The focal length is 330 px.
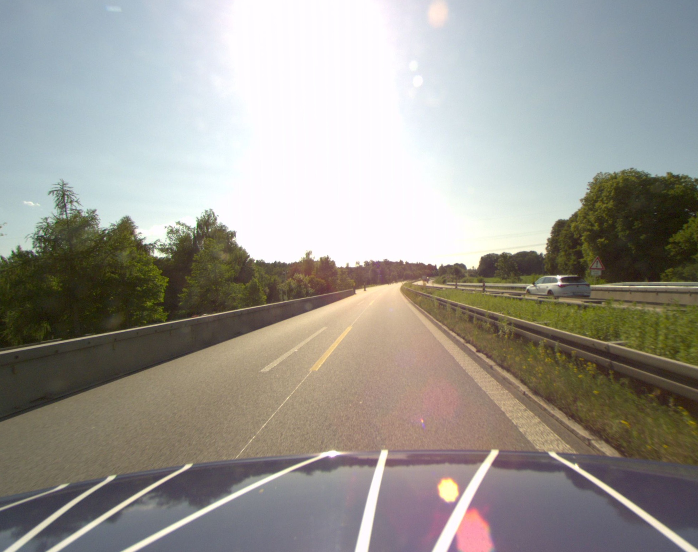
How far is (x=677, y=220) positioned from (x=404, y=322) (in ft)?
178

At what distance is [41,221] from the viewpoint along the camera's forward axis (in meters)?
14.7

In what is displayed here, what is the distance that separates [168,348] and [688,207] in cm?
6416

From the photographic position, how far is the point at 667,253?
4147cm

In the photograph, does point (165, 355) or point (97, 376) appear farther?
point (165, 355)

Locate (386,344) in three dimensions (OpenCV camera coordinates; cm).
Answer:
(107, 187, 868)

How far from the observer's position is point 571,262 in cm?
6674

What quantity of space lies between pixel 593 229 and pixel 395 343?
61.4 m

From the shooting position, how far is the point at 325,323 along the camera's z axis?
45.4 feet

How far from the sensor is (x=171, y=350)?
25.1 feet

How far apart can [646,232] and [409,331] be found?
53.1m

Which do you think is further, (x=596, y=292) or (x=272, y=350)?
(x=596, y=292)

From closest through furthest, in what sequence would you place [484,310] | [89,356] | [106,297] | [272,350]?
[89,356] → [272,350] → [484,310] → [106,297]

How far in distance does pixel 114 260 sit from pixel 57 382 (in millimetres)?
10658

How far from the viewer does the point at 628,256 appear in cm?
4775

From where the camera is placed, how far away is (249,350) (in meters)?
8.72

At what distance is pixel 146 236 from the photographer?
4400 cm

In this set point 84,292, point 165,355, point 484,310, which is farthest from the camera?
point 84,292

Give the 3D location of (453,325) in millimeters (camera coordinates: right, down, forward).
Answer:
(3378, 1588, 10001)

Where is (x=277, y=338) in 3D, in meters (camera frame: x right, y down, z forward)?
(-2.16, 1.99, 10.53)

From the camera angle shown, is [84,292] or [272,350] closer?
[272,350]

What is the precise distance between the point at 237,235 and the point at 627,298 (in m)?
54.9

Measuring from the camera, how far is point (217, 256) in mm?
26514
